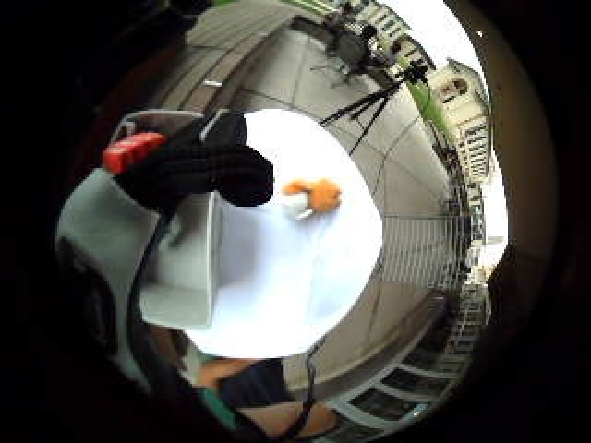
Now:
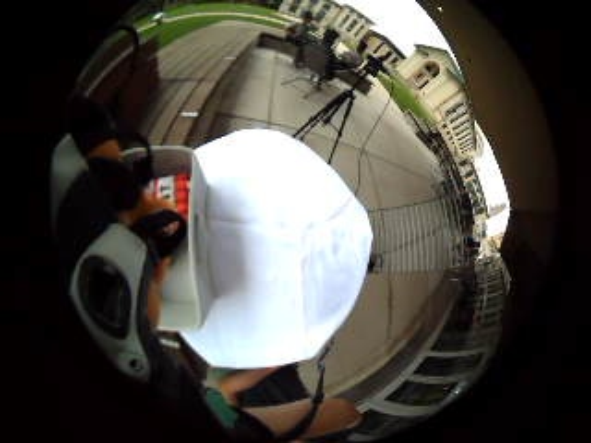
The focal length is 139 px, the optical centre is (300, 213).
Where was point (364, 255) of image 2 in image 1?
[372, 262]
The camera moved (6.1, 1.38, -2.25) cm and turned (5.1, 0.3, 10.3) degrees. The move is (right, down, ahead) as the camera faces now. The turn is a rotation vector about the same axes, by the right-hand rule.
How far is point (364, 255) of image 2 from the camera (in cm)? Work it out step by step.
Same point in image 1: (372, 262)
Lens distortion: too large to triangulate
Depth ~ 52.7 cm
